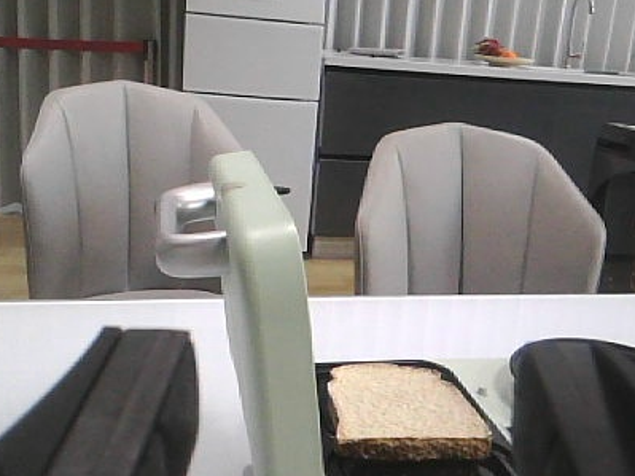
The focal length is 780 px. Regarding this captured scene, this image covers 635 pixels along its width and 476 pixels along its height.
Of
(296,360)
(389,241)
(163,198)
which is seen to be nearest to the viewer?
(296,360)

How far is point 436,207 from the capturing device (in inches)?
58.65

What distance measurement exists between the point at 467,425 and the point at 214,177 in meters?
0.246

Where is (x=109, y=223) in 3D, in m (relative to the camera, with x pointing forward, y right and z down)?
(1.740, -0.454, -0.032)

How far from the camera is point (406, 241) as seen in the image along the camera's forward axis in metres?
1.458

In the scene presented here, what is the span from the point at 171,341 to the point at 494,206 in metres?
1.442

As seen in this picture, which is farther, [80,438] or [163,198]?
[163,198]

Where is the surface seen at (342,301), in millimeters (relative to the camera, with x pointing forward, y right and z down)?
(973, 32, 79)

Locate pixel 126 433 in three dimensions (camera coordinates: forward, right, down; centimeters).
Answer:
(8.8, -2.1, 2.1)

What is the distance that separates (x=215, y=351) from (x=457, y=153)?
84.9 centimetres

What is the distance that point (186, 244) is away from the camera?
410 mm

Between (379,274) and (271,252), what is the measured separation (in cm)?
104.2

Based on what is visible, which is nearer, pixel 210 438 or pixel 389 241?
pixel 210 438

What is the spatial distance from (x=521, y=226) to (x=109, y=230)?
0.885 m

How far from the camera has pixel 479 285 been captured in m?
1.510

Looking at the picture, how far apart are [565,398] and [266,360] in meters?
0.283

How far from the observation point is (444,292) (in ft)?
4.969

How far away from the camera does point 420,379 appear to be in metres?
0.627

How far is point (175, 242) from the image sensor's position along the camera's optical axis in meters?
0.413

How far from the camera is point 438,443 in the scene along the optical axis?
0.530 metres

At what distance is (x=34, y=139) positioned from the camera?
63.25 inches

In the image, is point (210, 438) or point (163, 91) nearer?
point (210, 438)

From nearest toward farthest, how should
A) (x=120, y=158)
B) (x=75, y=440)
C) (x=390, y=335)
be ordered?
(x=75, y=440), (x=390, y=335), (x=120, y=158)
